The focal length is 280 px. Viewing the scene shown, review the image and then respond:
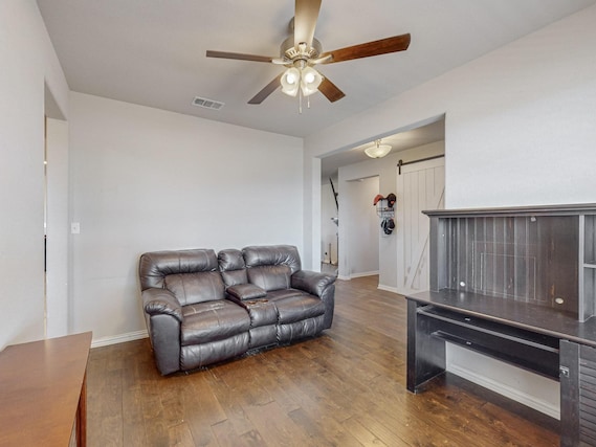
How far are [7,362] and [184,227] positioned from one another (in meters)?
2.57

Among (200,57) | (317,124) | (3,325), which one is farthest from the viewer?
(317,124)

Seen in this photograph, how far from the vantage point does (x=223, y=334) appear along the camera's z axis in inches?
99.9

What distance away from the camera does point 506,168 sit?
7.08 feet

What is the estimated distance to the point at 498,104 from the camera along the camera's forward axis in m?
2.20

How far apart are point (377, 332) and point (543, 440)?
5.78 ft

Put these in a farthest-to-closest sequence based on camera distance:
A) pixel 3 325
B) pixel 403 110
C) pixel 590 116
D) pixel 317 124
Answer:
1. pixel 317 124
2. pixel 403 110
3. pixel 590 116
4. pixel 3 325

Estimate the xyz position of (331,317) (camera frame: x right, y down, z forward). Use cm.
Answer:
(40, 112, 328)

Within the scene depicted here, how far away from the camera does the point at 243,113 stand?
354 cm

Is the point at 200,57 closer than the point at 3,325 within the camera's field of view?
No

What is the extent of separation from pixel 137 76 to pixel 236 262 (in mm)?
2209

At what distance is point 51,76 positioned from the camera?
84.5 inches

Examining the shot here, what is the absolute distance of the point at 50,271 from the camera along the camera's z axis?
267 cm

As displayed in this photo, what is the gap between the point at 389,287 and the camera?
5.42 metres

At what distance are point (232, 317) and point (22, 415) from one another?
184cm

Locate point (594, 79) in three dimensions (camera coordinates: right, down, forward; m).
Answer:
(1.91, -0.93, 1.76)

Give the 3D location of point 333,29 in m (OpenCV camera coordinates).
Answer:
(0.26, -1.39, 1.98)

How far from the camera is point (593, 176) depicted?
177cm

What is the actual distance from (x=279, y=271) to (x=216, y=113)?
2.19 meters

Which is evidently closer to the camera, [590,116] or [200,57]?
[590,116]

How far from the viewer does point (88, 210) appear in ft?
10.1

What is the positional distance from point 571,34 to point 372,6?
1.37 metres

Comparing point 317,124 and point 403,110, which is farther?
point 317,124
